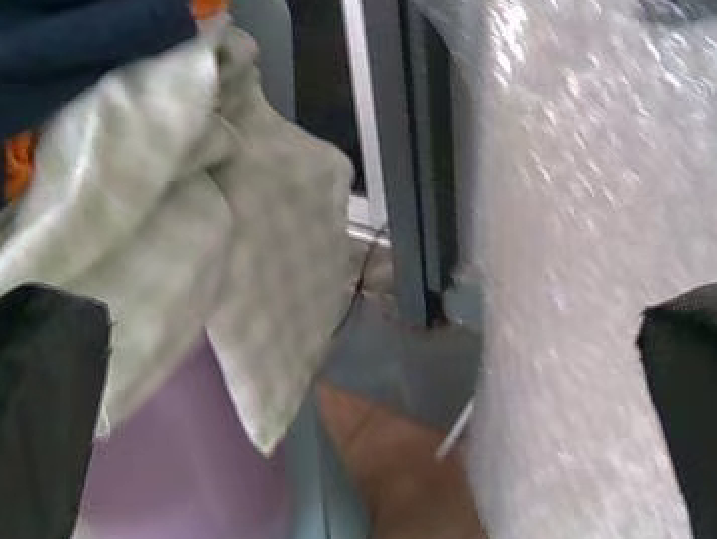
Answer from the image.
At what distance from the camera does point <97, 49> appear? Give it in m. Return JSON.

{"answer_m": 0.340}

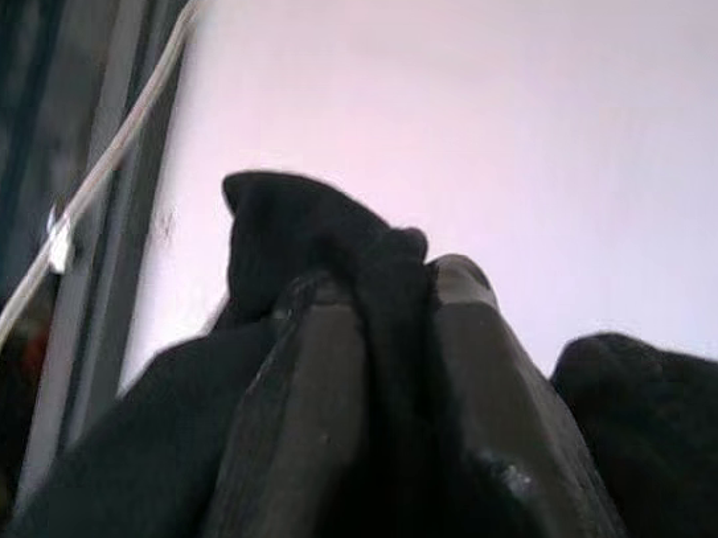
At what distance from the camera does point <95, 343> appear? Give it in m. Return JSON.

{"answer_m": 0.643}

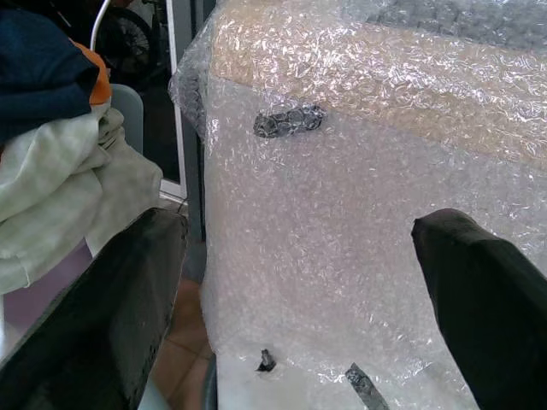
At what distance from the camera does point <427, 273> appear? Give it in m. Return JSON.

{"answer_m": 0.096}

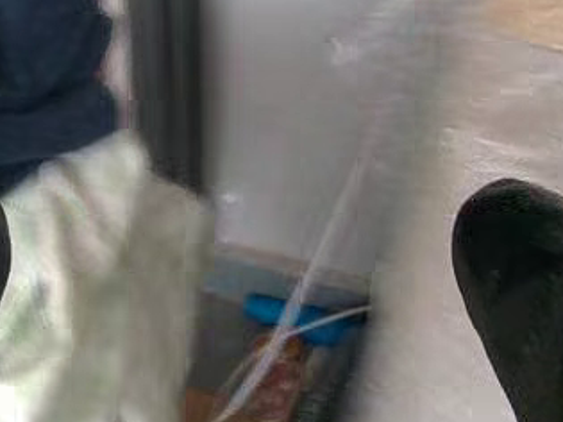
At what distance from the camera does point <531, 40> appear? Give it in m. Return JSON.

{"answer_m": 0.193}

